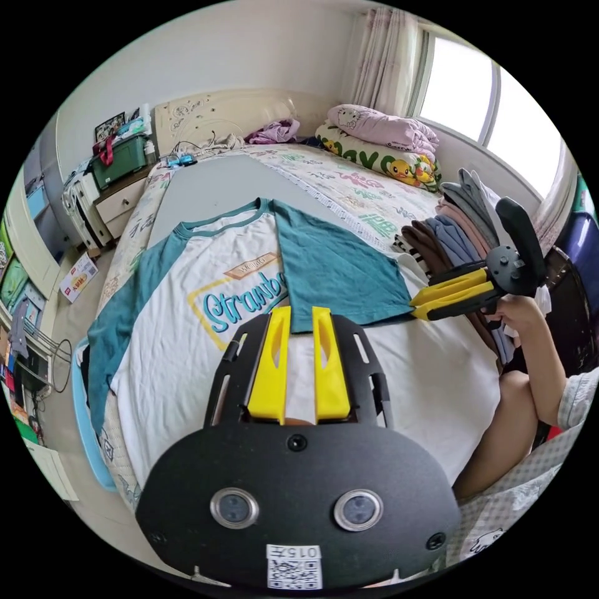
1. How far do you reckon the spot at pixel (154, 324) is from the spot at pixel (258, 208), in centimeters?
40.9 cm
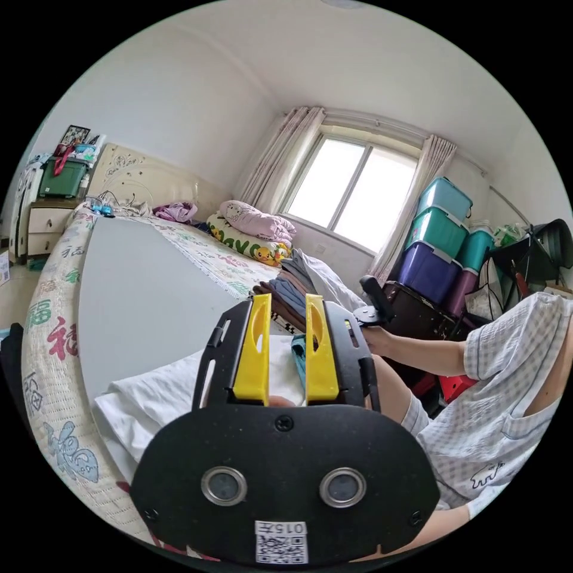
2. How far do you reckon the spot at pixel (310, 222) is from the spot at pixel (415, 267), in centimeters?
164.7 cm
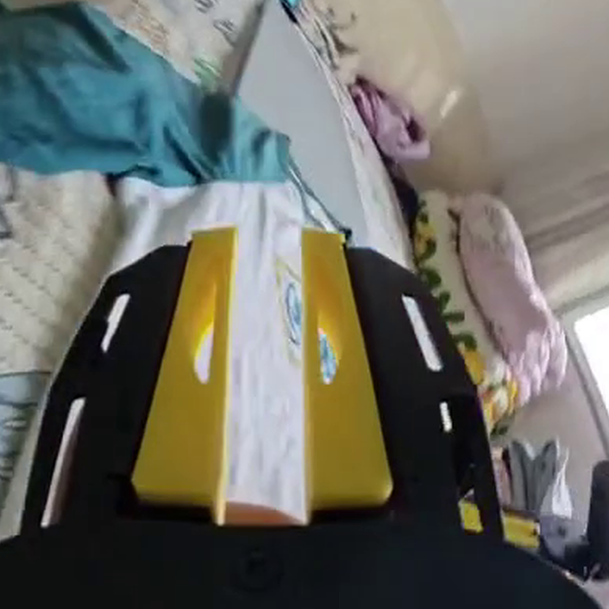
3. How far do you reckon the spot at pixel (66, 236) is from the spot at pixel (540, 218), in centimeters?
307.6 cm
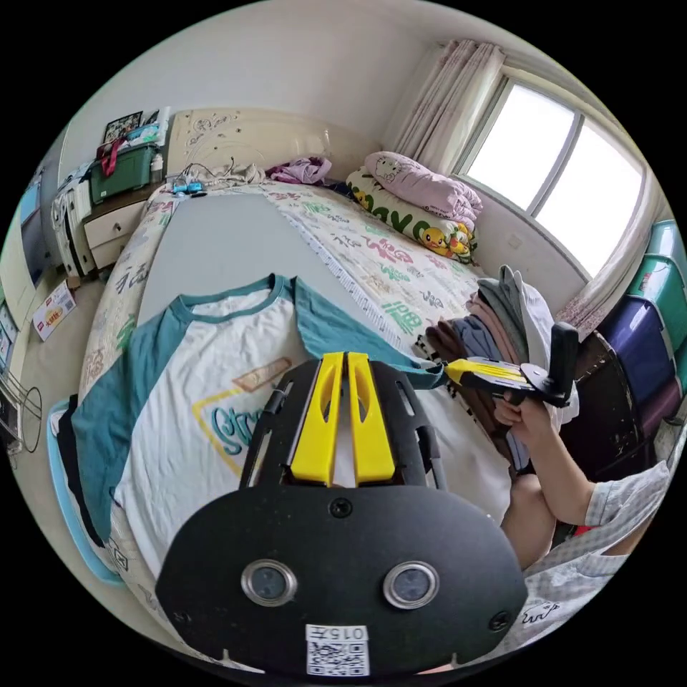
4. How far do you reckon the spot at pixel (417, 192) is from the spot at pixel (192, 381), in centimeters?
162.1 cm
